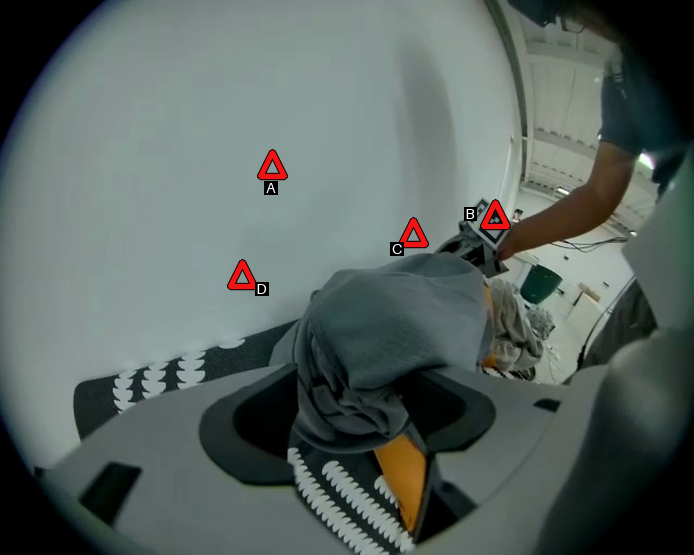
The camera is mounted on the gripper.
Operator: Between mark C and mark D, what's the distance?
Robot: 44.8 centimetres
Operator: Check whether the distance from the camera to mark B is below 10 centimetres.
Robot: no
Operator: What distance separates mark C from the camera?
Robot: 45.7 centimetres
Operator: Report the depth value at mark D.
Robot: 26.2 centimetres
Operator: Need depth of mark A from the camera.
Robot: 21.5 centimetres
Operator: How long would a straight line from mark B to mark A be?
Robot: 42.7 centimetres
